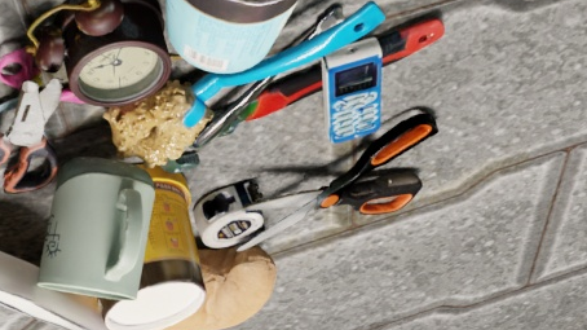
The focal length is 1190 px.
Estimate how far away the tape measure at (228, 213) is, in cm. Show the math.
Edges: (192, 213), (262, 213)
Real size parallel to the image plane: about 6.7 cm
Size in pixels = 262 - 192 = 70 px
Distance = focal length * real size / size in pixels = 1190 * 6.7 / 70 = 113.9 cm
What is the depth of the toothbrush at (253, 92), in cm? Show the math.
Edges: (194, 147), (344, 13)
Real size parallel to the image plane: about 16.6 cm
Size in pixels = sqrt((344 - 194)^2 + (147 - 13)^2) = 201 px
Distance = focal length * real size / size in pixels = 1190 * 16.6 / 201 = 98.3 cm
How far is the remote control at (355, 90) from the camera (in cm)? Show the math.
Edges: (350, 45), (359, 138)
Real size parallel to the image plane: about 7.9 cm
Size in pixels = sqrt((359 - 350)^2 + (138 - 45)^2) = 93 px
Distance = focal length * real size / size in pixels = 1190 * 7.9 / 93 = 101.1 cm
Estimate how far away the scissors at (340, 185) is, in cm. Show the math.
Edges: (250, 247), (430, 111)
Real size parallel to the image plane: about 21.9 cm
Size in pixels = sqrt((430 - 250)^2 + (247 - 111)^2) = 226 px
Distance = focal length * real size / size in pixels = 1190 * 21.9 / 226 = 115.3 cm
